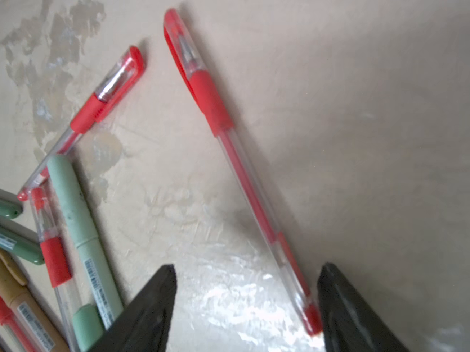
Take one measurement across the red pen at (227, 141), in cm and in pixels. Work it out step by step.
Actual size ~ 15.7 cm
Opposite edges: (165, 13), (320, 331)
Apparent size = sqrt((320 - 165)**2 + (331 - 13)**2) = 354 px
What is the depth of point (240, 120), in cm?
11.5
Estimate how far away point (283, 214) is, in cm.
10.6
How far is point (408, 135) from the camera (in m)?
0.087
